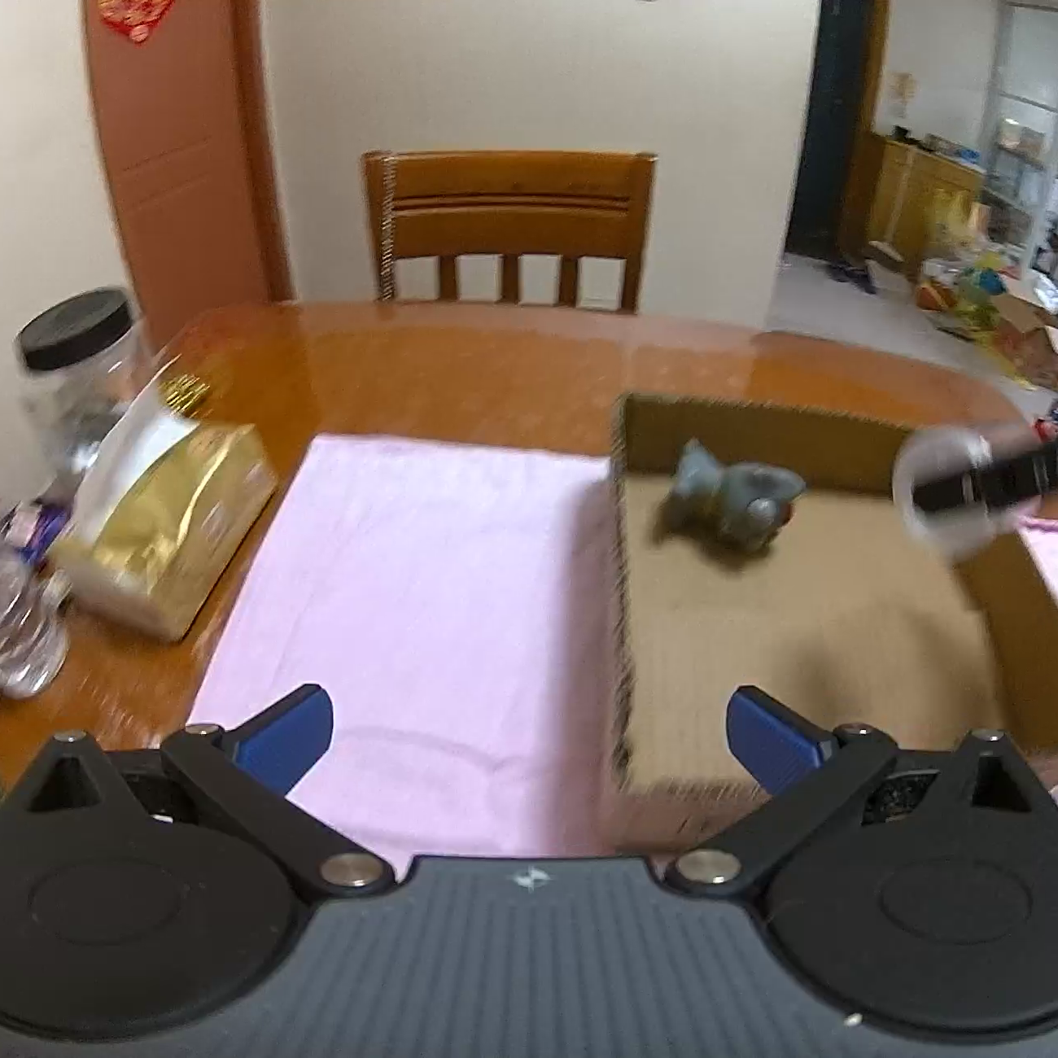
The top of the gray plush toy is 67mm above the table.
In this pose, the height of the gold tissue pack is 91mm.
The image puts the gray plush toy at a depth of 315mm.
